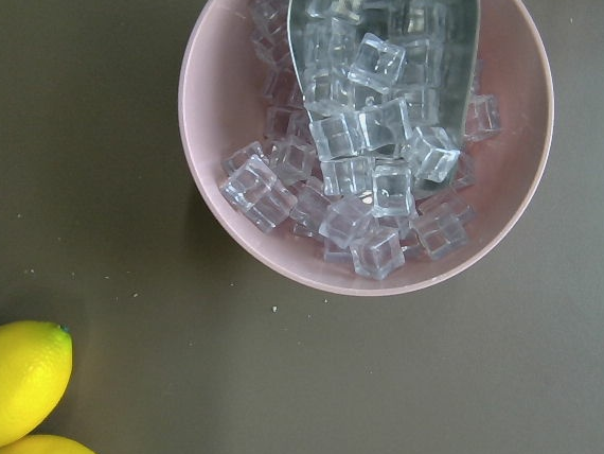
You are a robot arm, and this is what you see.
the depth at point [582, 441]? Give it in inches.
about 14.3 inches
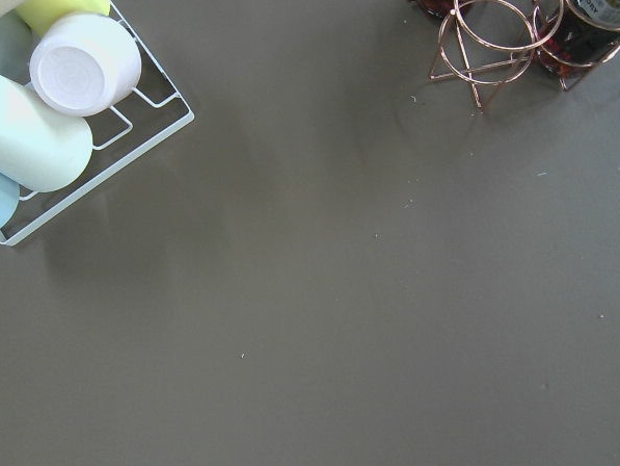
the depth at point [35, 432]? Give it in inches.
about 17.7 inches
